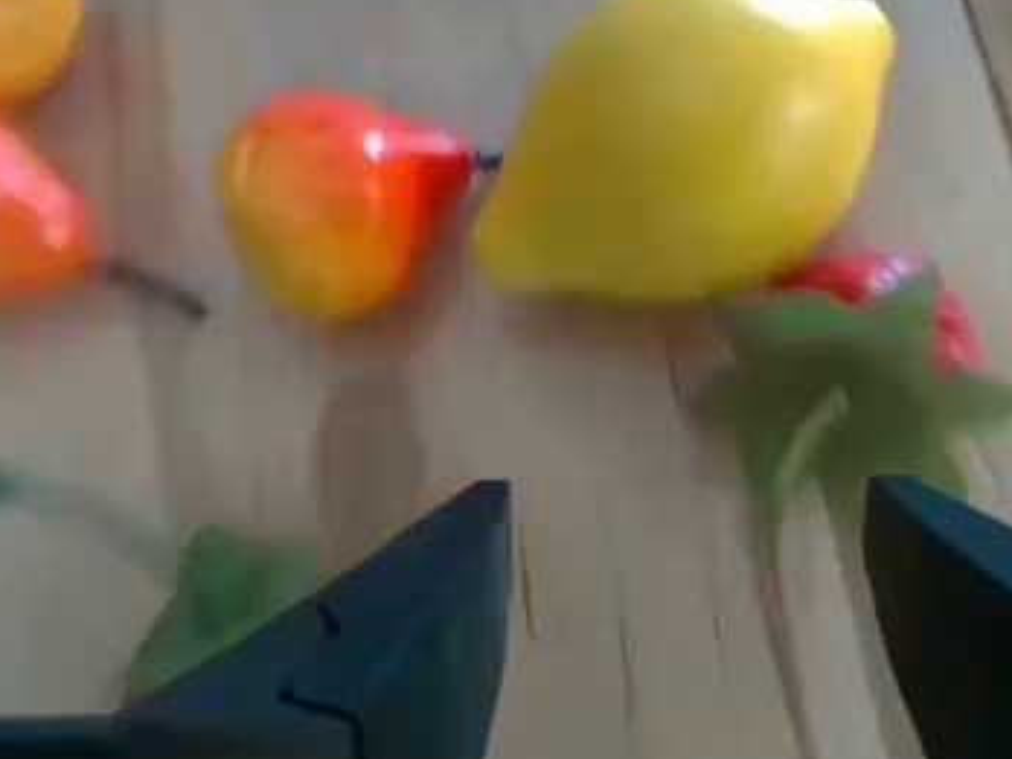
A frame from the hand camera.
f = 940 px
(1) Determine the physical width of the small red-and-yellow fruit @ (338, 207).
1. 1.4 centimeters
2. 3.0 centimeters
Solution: 2
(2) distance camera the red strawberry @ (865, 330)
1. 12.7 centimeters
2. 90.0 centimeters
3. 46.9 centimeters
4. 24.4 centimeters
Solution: 1
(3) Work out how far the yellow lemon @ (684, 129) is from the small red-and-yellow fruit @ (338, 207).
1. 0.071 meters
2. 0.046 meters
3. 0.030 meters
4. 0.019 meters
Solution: 2
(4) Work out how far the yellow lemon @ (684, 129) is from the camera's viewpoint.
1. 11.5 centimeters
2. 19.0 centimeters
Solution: 1
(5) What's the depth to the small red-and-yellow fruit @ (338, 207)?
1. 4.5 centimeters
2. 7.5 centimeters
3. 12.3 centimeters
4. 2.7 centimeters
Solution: 3
